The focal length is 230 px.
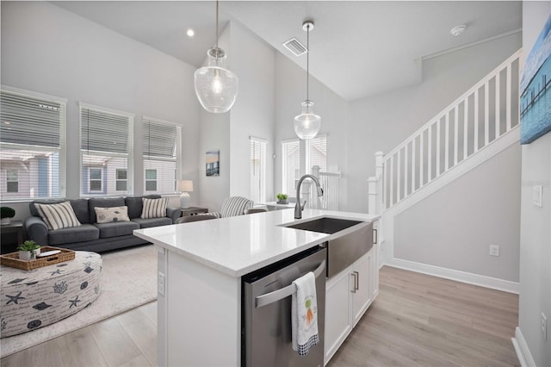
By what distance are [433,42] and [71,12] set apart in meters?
6.11

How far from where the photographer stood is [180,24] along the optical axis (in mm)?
5078

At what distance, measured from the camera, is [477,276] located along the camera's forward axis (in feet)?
9.65

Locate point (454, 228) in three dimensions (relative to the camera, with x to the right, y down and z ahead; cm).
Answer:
(239, 60, 312)

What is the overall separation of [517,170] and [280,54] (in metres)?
6.02

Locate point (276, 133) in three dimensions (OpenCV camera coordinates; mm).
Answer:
(37, -1420, 6684)

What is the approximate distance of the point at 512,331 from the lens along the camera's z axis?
6.49ft

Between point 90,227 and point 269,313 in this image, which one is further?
point 90,227

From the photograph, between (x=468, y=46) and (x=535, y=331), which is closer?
(x=535, y=331)

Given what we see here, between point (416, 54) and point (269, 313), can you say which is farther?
point (416, 54)

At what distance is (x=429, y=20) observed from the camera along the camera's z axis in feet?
8.07

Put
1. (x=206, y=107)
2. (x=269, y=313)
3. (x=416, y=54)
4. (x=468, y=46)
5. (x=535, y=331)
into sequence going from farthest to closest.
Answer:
(x=468, y=46) → (x=416, y=54) → (x=206, y=107) → (x=535, y=331) → (x=269, y=313)

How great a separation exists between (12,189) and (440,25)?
21.2ft

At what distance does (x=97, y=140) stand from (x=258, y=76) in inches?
159

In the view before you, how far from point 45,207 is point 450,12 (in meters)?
5.95

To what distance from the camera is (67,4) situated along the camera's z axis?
421 centimetres

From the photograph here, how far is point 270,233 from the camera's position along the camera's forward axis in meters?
1.48

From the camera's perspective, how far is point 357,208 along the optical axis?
198 inches

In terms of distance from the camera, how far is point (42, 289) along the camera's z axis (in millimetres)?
1958

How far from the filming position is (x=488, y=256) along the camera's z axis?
2887mm

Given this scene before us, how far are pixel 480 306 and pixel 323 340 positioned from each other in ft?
6.88

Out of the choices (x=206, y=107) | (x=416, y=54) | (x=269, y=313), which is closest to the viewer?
(x=269, y=313)

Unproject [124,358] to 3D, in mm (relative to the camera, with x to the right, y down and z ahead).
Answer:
(-1066, 1236, 1645)
